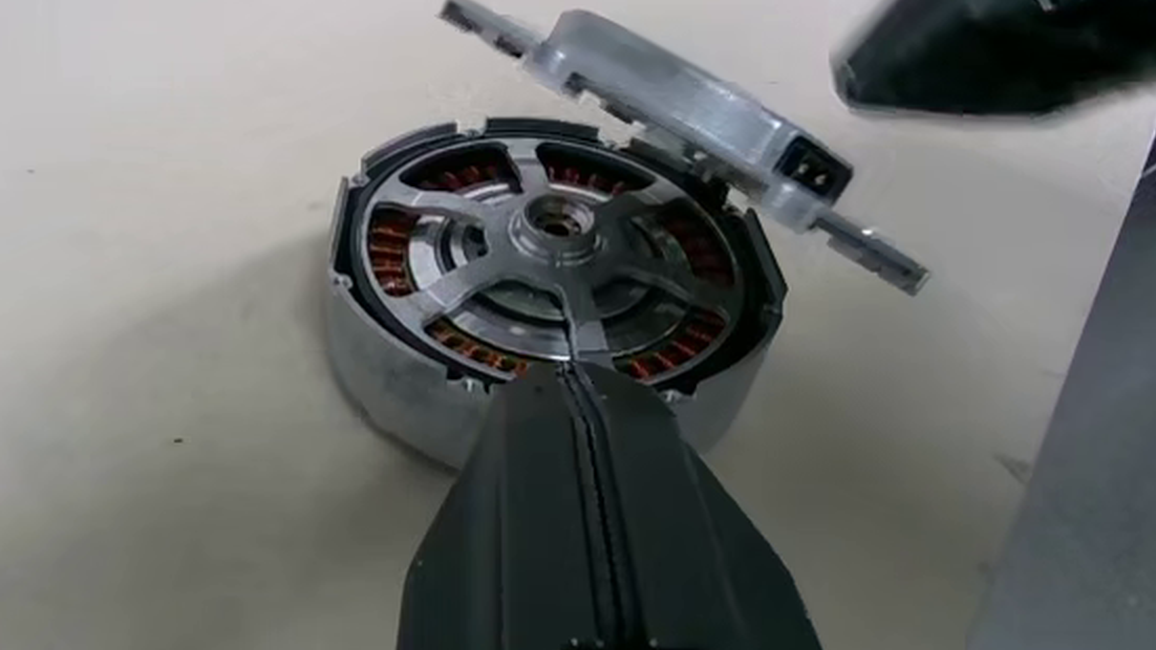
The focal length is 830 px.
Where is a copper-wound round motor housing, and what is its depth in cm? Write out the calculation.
Pixel: (515, 244)
Opposite edges: (328, 302), (778, 272)
Apparent size = sqrt((778 - 328)**2 + (302 - 272)**2) = 451 px
Actual size ~ 8.8 cm
Distance = focal length * actual size / apparent size = 830 * 8.8 / 451 = 16.2 cm
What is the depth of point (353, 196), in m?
0.167
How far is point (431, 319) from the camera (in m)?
0.146
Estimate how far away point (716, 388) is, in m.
0.150
